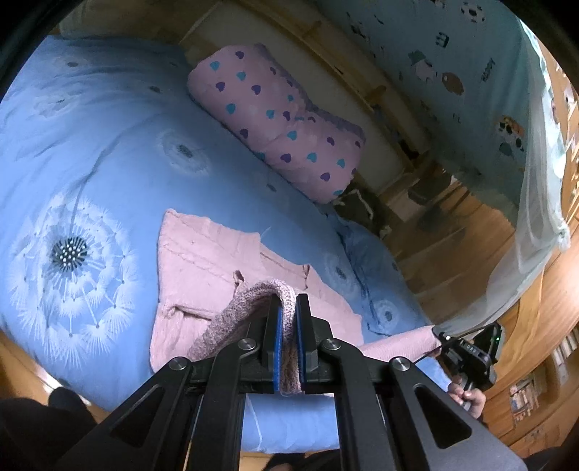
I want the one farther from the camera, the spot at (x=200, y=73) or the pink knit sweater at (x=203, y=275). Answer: Probably the spot at (x=200, y=73).
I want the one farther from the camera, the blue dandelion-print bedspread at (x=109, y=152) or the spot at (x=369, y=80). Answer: Probably the spot at (x=369, y=80).
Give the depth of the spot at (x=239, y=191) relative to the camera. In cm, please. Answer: Approximately 54.8 centimetres.
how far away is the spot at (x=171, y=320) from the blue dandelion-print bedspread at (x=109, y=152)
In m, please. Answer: About 0.304 metres, straight-line.
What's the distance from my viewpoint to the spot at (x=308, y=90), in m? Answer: Around 1.150 metres.
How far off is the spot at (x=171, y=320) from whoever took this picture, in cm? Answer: About 20.6 centimetres.
